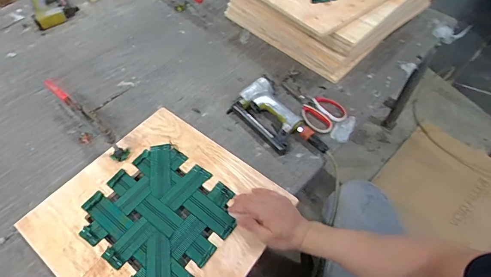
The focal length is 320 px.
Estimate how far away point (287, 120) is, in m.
0.754
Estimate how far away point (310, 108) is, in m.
0.815
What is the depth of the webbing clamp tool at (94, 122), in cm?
76.7
